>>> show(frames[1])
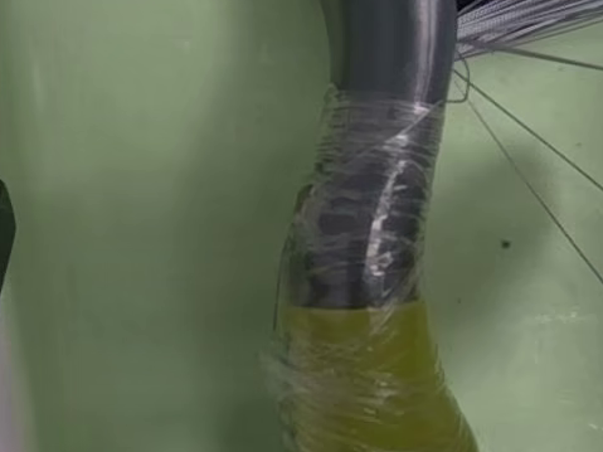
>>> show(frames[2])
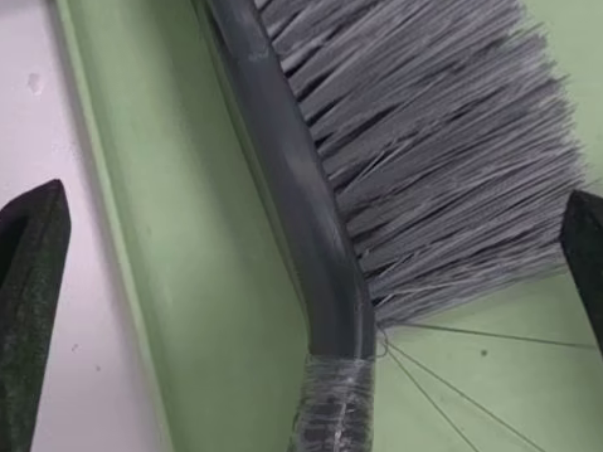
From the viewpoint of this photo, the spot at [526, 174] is 21.1 centimeters away.
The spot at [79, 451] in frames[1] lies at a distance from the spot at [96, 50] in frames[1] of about 7.3 centimeters.
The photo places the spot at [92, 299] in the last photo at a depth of 22.6 centimeters.
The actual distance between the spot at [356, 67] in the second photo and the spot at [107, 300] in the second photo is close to 9.4 centimeters.
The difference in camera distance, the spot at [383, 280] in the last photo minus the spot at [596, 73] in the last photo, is -3.8 centimeters.
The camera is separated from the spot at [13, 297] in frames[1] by 14.5 centimeters.
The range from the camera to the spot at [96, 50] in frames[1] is 14.2 centimeters.
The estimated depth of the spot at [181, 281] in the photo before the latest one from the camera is 14.6 centimeters.
